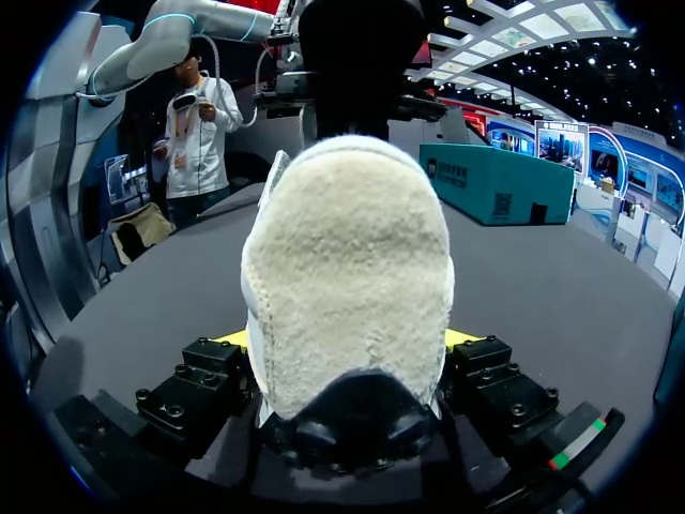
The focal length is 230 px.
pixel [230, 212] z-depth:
48 centimeters
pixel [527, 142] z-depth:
444 centimeters
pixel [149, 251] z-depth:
30 centimeters
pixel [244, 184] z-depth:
241 centimeters
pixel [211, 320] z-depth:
16 centimeters
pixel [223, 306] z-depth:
18 centimeters
